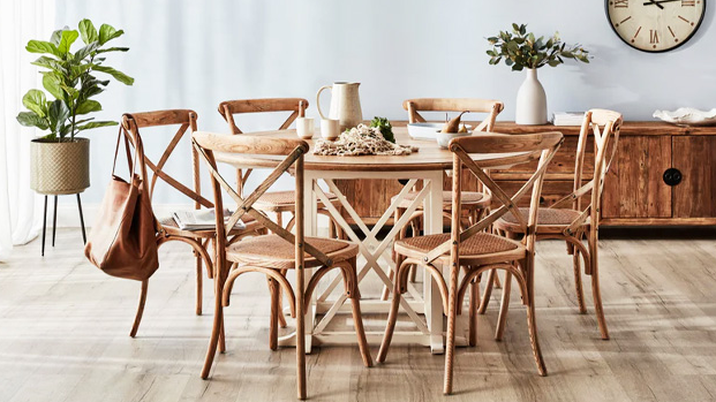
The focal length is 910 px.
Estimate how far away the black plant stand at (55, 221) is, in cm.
472.3
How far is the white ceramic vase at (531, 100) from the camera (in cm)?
483.6
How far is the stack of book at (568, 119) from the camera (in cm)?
480.5
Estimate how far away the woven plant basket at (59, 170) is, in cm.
454.7
